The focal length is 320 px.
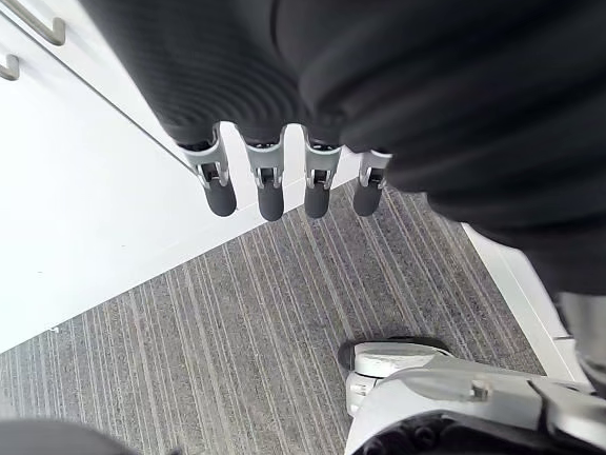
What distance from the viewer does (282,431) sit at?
0.58m

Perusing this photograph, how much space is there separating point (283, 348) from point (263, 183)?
530mm

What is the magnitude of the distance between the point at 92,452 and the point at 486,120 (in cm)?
11.8

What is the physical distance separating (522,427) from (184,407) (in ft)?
2.34

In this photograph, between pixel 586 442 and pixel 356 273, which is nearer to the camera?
pixel 586 442

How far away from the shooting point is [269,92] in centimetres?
7.7

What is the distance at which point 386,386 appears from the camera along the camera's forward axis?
133mm

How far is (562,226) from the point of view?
6.2 cm

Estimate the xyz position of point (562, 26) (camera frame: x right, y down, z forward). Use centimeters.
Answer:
(3.7, -2.8, 4.4)

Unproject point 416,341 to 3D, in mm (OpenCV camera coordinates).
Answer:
(202, 203, 543)

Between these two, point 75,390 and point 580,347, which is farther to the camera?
point 75,390

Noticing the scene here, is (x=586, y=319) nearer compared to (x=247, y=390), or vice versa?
(x=586, y=319)

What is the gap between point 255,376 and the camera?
2.036 ft

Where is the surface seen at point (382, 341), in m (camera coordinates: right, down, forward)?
(0.146, 0.209, 0.561)

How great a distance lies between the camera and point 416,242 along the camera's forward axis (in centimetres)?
59.1

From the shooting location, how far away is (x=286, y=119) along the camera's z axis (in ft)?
0.29

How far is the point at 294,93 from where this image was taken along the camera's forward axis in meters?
0.08

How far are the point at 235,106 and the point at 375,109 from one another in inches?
1.42

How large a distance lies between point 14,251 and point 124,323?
1.014ft

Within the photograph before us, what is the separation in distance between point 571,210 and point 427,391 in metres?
0.09

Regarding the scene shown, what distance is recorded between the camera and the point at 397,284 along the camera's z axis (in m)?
0.58

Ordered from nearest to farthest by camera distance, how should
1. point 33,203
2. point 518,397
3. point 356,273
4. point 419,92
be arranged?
point 419,92, point 518,397, point 33,203, point 356,273

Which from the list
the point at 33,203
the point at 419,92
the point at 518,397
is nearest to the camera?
the point at 419,92
